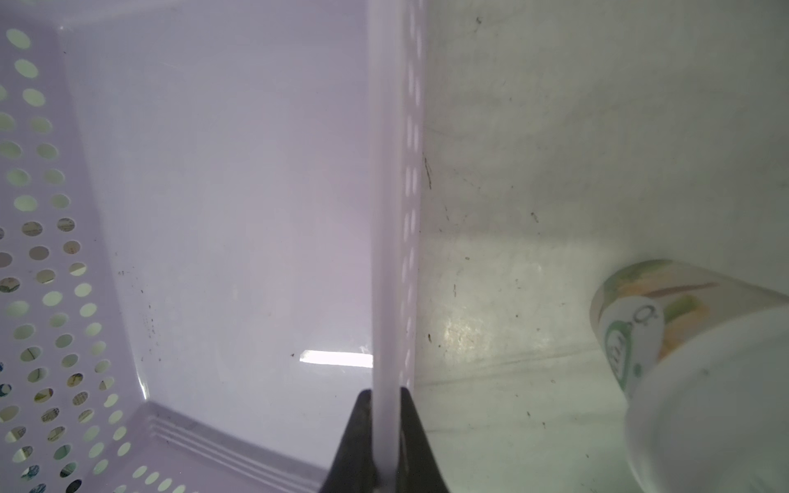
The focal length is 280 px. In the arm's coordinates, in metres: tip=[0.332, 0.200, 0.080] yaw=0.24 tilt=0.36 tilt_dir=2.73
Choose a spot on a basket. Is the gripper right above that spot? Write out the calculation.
Basket: at (198, 242)
Spot straight below the gripper: (418, 315)
Error right in the image ~ -0.142 m
Error up in the image ~ 0.031 m
Image right, in the arm's axes = (cos(yaw), sin(yaw)) = (cos(0.24), sin(0.24)) = (0.971, 0.238)
Image up, in the arm's axes = (-sin(yaw), cos(yaw)) = (-0.238, 0.971)
Move = error right * image right + error up * image up = -0.142 * (0.971, 0.238) + 0.031 * (-0.238, 0.971) = (-0.145, -0.004) m
Goal = tip + move = (0.332, 0.200) + (-0.145, -0.004) = (0.187, 0.196) m
Length of the move = sqrt((-0.145)**2 + (-0.004)**2) = 0.145 m
Lined up (within 0.02 m)? 0.145 >= 0.02, so no
